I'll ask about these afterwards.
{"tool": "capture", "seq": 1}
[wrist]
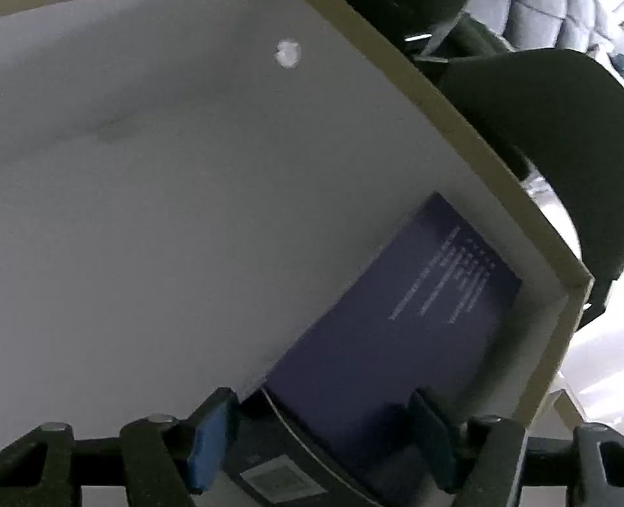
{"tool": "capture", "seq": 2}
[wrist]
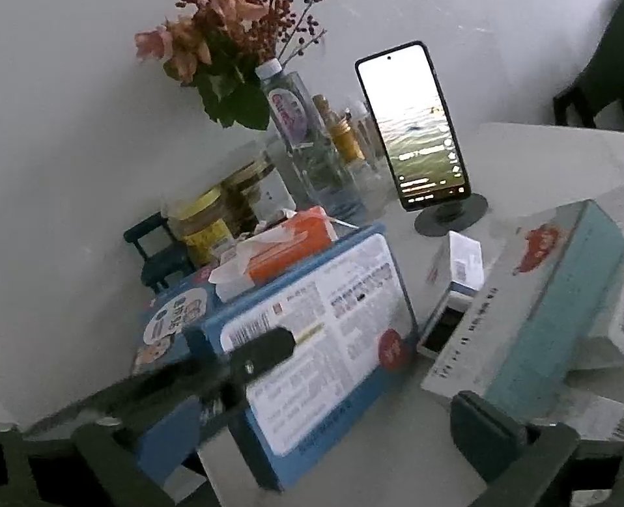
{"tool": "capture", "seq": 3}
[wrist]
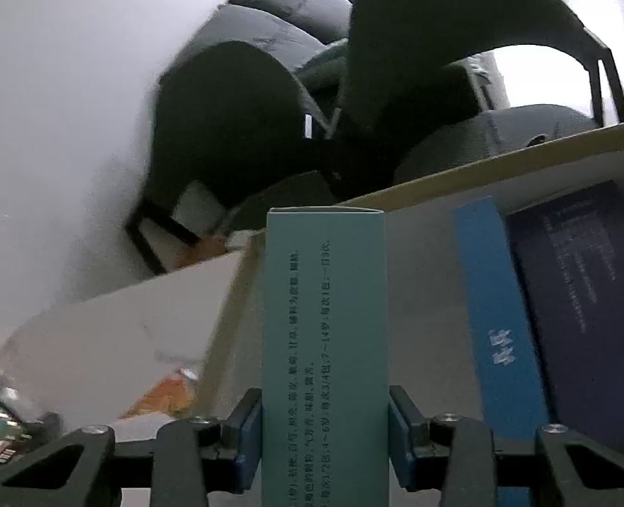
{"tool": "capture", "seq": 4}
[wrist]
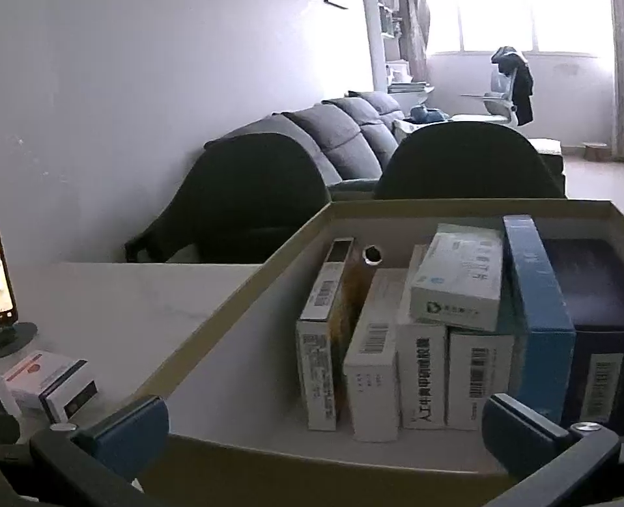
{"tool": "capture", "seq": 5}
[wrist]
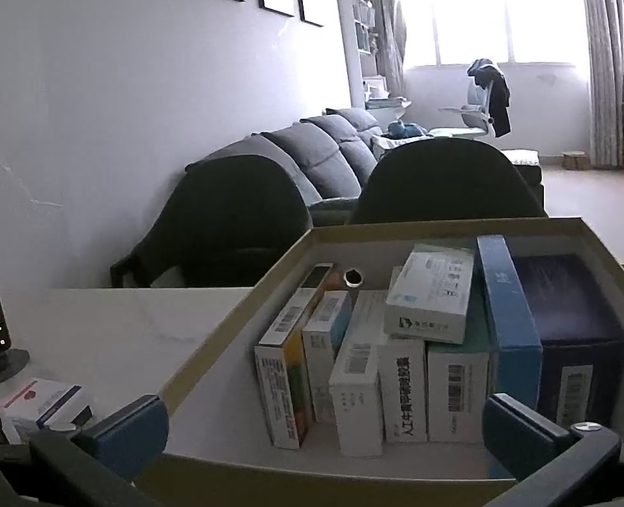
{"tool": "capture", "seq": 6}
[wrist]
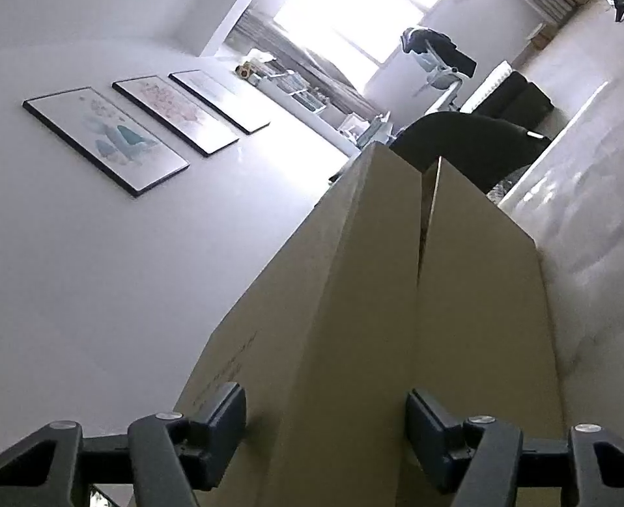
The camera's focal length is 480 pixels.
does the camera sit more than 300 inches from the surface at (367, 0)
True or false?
false
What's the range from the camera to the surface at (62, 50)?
86.1 inches
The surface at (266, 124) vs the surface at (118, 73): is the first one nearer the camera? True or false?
false
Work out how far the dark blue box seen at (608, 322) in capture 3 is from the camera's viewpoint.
7.0 inches
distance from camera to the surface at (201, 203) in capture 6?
78.3 inches
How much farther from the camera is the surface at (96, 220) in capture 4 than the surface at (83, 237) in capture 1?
32.3 inches
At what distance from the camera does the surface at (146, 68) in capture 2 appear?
25.6 inches
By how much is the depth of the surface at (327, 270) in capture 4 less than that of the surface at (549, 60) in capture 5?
140.6 inches
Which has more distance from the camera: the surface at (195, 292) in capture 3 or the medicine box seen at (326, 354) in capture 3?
the surface at (195, 292) in capture 3
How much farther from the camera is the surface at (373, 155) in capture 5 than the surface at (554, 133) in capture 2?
89.6 inches
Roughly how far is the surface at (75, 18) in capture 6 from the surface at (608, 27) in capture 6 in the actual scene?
131.9 inches
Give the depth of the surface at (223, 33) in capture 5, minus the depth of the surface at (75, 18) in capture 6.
-22.4 inches
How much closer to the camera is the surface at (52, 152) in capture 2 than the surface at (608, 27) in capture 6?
77.9 inches
